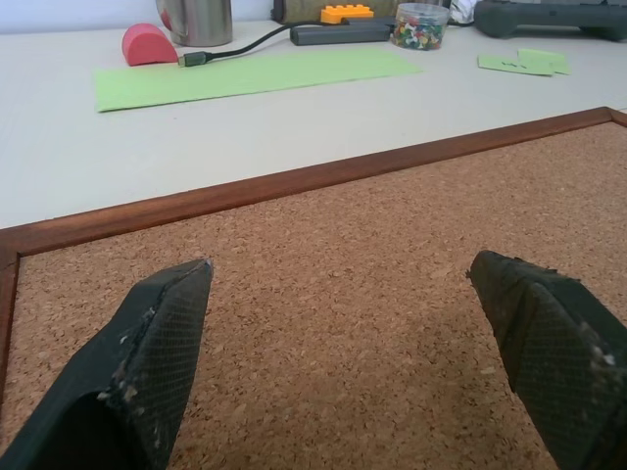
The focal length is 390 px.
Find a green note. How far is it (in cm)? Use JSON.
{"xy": [162, 83], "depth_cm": 32.4}
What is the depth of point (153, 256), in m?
0.15
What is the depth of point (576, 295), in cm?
7.0
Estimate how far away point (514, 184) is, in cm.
19.9
